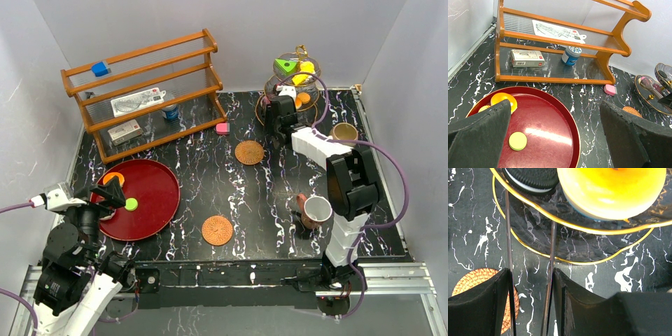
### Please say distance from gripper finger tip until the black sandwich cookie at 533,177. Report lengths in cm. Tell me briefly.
The separation between the fingertips and the black sandwich cookie at 533,177 measures 8.4 centimetres.

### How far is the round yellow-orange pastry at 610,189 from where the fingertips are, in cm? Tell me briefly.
Straight-line range from the fingertips to the round yellow-orange pastry at 610,189: 9.6 centimetres.

